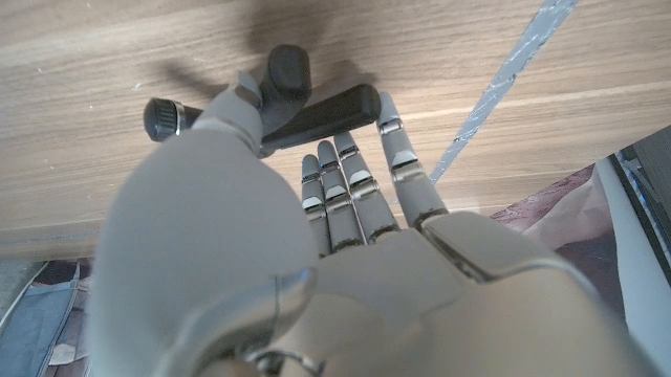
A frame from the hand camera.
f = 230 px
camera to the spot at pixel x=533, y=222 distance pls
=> approx. 579 mm
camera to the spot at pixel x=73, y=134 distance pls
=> approx. 203 mm
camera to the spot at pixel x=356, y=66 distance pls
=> approx. 155 mm
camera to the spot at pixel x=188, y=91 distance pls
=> approx. 166 mm
